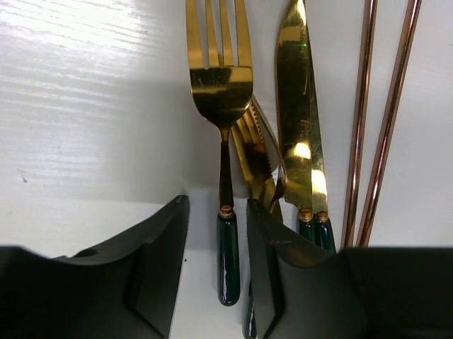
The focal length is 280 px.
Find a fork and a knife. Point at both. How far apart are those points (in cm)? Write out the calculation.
Fork: at (222, 86), depth ≈ 11.6 cm
Knife: at (299, 134), depth ≈ 13.8 cm
Gap across the image ≈ 4.2 cm
Depth gap = 13.8 - 11.6 = 2.2 cm
Total distance = sqrt(gap across the image^2 + depth gap^2) = sqrt(4.2^2 + 2.2^2) = 4.7 cm
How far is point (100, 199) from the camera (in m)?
0.14
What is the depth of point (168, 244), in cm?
10.2
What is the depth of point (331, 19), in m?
0.12
